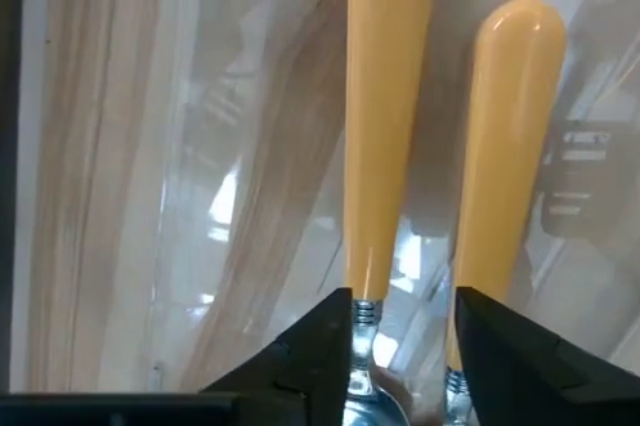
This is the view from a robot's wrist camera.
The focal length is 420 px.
What's the image-vertical offset of the spoon at (519, 43) from the gripper's line in the wrist camera? 6.4 cm up.
Relative to the gripper, is the spoon at (519, 43) on the left? No.
How far away from the viewer does the spoon at (519, 43) sit? Roughly 8.7 cm.
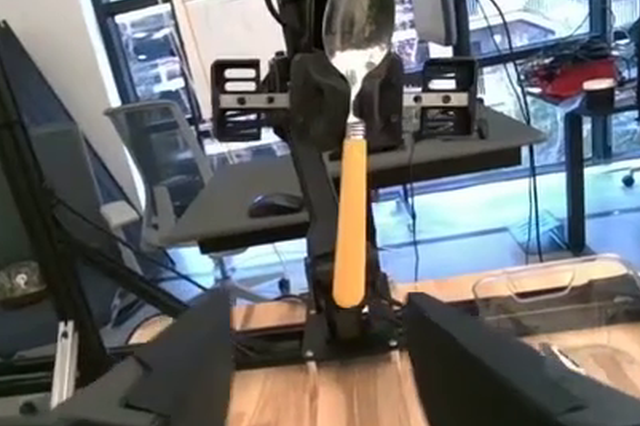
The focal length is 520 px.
What's the image-vertical offset of the spoon from the gripper's line in the wrist camera? 6.9 cm up.
Relative to the gripper, is the spoon on the left? No.
How far away from the viewer does the spoon sit? Roughly 27.6 cm.
